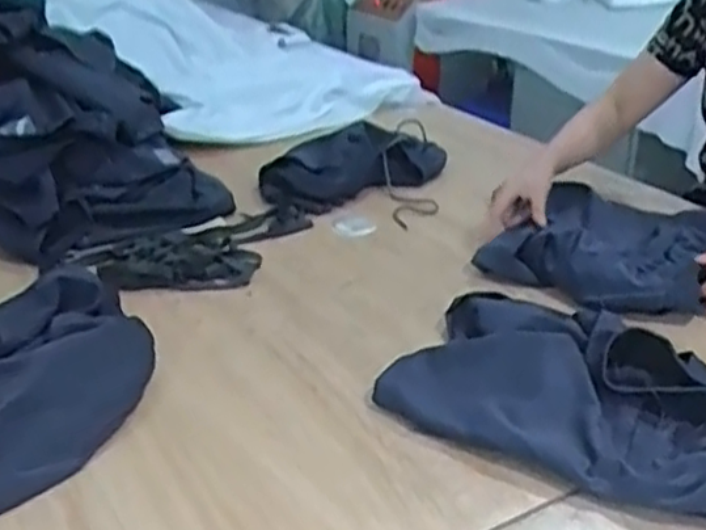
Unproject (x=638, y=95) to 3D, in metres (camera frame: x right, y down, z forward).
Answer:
(0.423, -0.251, 1.281)

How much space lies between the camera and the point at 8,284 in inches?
43.87

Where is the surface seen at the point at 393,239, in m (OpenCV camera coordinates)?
(0.056, -0.035, 1.199)

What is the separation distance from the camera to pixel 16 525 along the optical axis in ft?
2.34

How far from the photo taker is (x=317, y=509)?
74.1cm

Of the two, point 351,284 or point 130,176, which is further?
point 130,176

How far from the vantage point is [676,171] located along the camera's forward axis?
2.18 m

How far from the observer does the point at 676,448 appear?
0.79 meters

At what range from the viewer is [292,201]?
1248mm

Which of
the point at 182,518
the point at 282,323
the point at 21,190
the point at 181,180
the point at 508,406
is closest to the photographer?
the point at 182,518

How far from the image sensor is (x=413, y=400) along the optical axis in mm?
854

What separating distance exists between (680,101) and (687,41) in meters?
0.84

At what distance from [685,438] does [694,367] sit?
0.10m

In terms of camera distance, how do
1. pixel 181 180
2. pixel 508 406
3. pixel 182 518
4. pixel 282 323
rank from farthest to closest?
pixel 181 180 > pixel 282 323 > pixel 508 406 > pixel 182 518

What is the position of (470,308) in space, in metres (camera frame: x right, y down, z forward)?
(0.134, 0.050, 0.984)

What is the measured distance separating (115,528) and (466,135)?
85.3 centimetres

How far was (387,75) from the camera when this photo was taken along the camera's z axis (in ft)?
5.62

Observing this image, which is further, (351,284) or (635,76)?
(635,76)

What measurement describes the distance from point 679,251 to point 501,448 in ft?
1.55

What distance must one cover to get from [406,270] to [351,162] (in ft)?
0.87

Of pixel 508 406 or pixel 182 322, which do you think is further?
pixel 182 322

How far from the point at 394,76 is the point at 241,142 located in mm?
335

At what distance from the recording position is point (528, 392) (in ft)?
2.81
